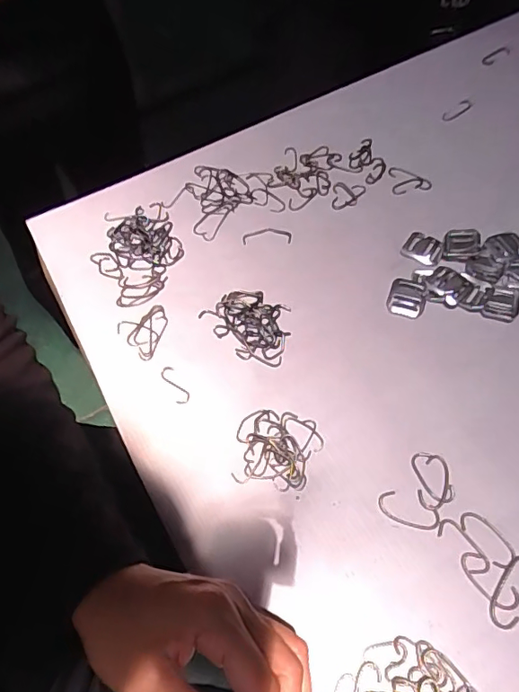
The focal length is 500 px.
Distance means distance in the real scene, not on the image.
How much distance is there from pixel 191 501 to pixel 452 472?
0.18m

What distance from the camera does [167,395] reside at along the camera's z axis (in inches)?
15.56

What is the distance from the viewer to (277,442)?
374 millimetres

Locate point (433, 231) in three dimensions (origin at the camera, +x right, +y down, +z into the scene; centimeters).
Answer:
(16.0, -10.5, 46.2)

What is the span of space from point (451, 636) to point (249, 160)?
44.9 cm

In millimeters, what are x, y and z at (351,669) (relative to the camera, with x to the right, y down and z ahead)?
(55, 194, 301)

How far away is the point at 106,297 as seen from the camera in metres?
0.44

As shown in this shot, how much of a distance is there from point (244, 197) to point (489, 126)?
0.28 m

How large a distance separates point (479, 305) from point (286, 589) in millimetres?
271

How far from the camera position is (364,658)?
304mm

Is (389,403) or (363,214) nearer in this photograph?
(389,403)

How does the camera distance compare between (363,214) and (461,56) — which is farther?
(461,56)

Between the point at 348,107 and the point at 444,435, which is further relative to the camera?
the point at 348,107

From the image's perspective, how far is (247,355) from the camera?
41.0cm

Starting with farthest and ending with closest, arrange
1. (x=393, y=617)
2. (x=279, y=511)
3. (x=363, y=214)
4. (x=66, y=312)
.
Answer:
(x=363, y=214)
(x=66, y=312)
(x=279, y=511)
(x=393, y=617)

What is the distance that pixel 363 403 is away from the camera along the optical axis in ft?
1.27

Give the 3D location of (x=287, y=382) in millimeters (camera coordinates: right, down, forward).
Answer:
(23, 29, 400)

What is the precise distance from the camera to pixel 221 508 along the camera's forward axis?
1.143 ft

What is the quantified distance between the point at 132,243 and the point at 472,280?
310 millimetres

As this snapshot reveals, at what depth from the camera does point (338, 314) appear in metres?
0.43

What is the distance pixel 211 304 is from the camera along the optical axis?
0.43 meters

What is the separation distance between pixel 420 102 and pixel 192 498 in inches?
19.20

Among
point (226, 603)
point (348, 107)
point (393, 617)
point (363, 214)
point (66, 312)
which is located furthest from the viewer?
point (348, 107)
